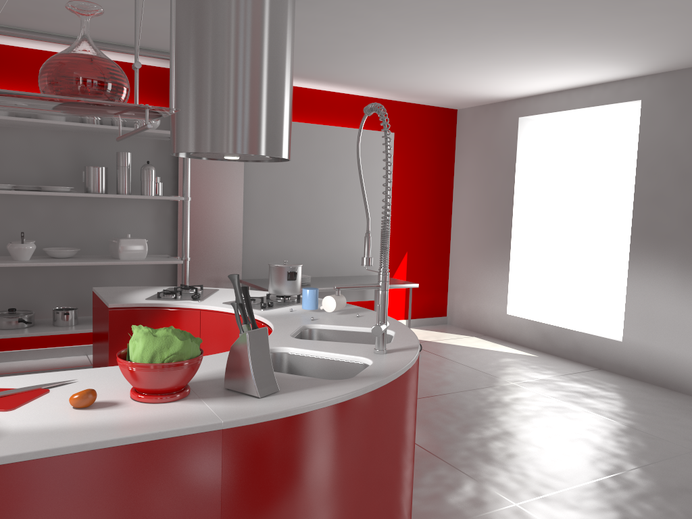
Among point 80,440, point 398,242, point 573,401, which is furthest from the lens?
point 398,242

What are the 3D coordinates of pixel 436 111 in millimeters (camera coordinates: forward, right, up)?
(7013, 1056, 1736)

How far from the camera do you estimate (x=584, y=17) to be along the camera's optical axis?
3.64 m

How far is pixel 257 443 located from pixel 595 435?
119 inches

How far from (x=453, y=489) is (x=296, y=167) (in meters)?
3.65

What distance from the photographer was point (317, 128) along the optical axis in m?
5.94

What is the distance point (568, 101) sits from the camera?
577cm

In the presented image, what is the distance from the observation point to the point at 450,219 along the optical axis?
7.27 m

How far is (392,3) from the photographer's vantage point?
350 centimetres

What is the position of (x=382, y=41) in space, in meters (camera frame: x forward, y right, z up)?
(4.32, 0.26, 1.57)

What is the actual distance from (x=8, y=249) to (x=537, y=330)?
15.8 ft

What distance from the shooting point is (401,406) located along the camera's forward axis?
6.65 feet

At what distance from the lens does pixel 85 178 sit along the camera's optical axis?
4.57m

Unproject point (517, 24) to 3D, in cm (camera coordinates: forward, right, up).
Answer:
(382, 109, 150)

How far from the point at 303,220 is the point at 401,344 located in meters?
3.74

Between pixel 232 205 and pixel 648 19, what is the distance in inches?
140

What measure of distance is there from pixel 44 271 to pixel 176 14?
2775 millimetres

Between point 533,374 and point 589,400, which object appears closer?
point 589,400

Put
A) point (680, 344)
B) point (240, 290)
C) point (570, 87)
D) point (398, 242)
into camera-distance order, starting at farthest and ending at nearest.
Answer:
point (398, 242), point (570, 87), point (680, 344), point (240, 290)

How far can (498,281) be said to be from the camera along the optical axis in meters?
6.62

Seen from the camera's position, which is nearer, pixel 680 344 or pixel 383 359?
pixel 383 359

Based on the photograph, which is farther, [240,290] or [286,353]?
[286,353]

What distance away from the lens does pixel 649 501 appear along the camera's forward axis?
118 inches
